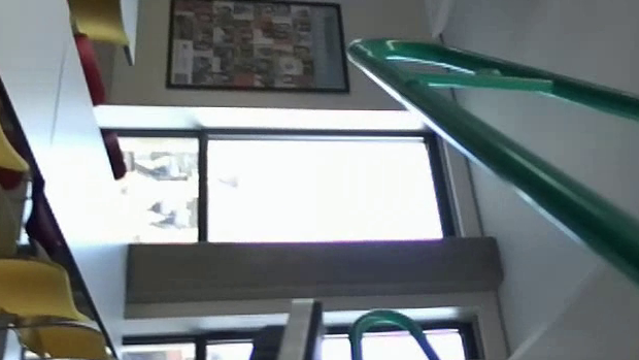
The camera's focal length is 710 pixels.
Looking through the camera, point <190, 321> is about 4.2 m away.
Looking through the camera, point <150, 18> is about 5.8 m away.
Looking through the camera, point <314, 141> is about 5.3 m away.
Looking through the camera, point <59, 120> is about 2.6 m away.
